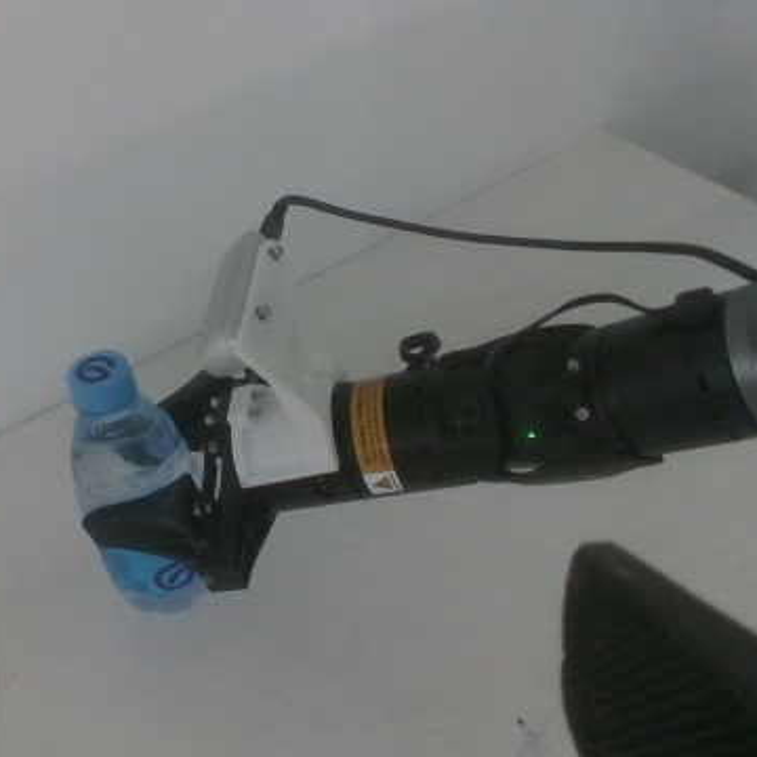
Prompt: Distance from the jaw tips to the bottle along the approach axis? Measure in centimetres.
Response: 29.9 cm in the pointing direction.

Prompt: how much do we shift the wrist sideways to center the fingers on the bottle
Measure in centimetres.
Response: That's 5.5 cm to the left.

